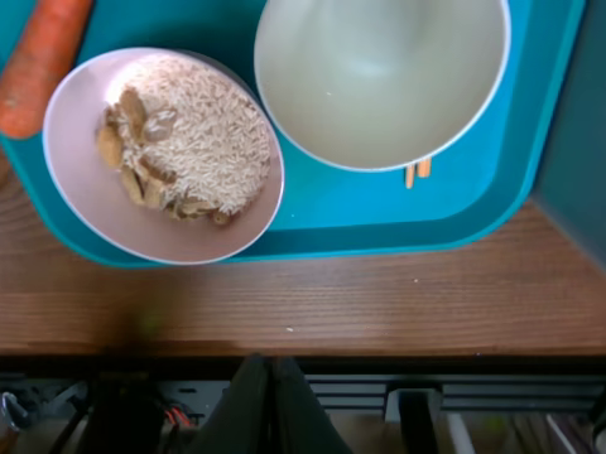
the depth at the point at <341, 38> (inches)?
Approx. 8.0 in.

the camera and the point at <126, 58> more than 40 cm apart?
No.

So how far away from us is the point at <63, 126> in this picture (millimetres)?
Approx. 194 mm.

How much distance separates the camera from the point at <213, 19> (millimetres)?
Approx. 201 mm.

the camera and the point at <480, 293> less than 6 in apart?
No.

